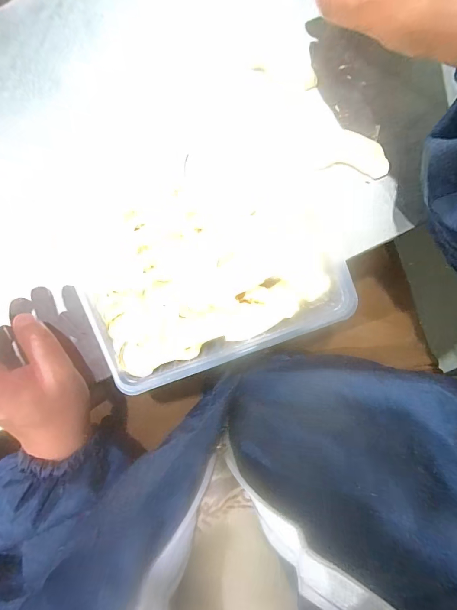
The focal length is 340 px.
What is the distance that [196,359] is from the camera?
0.287m

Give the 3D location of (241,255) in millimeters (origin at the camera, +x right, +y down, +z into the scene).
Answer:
(10, -40, 276)

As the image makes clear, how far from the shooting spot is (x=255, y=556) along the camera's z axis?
16.1 cm

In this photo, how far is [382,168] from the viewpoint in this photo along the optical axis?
0.280 m

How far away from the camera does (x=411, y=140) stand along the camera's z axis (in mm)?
273

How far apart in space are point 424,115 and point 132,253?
0.253 meters

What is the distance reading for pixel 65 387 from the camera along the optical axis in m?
0.269

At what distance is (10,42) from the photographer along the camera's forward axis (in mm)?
288

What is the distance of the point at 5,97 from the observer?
289mm

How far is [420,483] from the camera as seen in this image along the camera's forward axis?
6.20 inches

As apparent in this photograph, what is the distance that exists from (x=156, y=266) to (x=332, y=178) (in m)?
0.161

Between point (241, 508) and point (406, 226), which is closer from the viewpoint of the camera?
point (241, 508)

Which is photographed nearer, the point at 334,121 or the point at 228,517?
the point at 228,517

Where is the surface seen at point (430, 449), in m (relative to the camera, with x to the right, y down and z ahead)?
(0.100, 0.071, 0.169)

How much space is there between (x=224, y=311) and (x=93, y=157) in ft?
0.533

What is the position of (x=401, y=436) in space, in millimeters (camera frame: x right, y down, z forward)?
(90, 68, 177)

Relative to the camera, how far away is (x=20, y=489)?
266 millimetres

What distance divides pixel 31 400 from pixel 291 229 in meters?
0.237

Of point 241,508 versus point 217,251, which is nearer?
point 241,508

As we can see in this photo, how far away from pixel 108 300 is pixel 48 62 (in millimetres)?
204

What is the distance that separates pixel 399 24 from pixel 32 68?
278 millimetres
